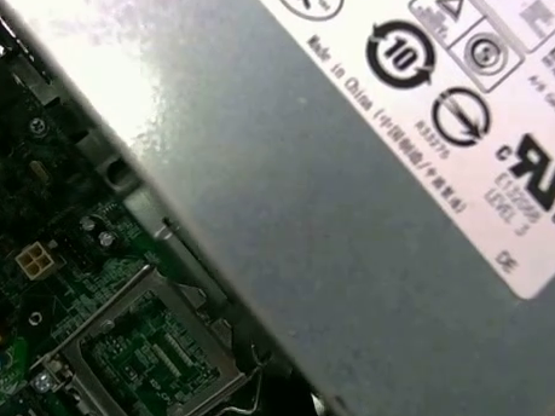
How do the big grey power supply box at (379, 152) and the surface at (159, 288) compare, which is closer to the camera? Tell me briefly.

That's the big grey power supply box at (379, 152).

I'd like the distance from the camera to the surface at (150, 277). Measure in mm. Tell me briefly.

The camera is 177 mm from the surface at (150, 277).

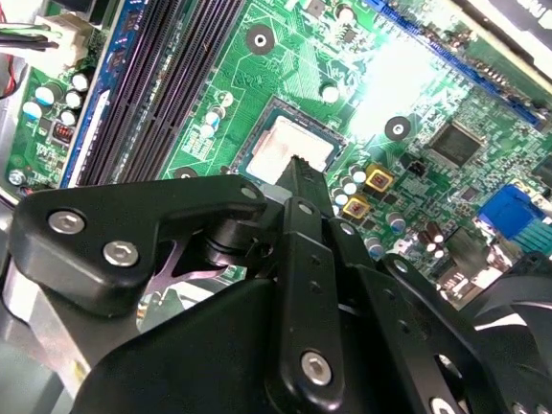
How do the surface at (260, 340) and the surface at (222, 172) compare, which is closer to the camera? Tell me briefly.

That's the surface at (260, 340).

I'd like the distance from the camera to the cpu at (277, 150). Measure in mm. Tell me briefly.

The camera is 180 mm from the cpu at (277, 150).

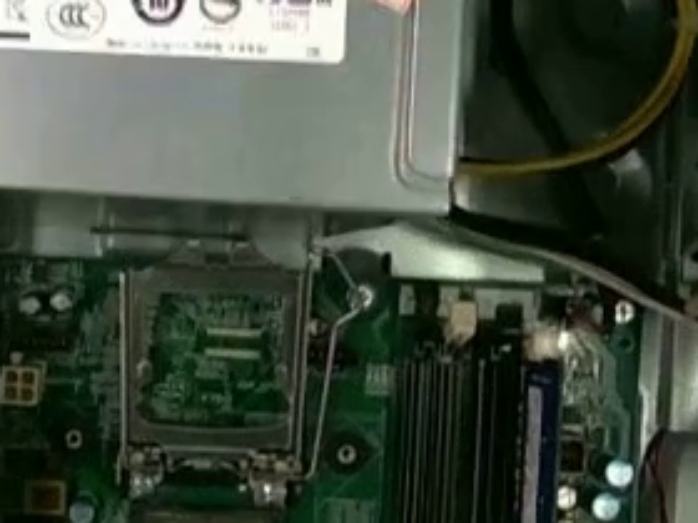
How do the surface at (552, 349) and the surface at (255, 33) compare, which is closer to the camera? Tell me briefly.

That's the surface at (255, 33).

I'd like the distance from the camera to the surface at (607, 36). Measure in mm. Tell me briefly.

The camera is 300 mm from the surface at (607, 36).

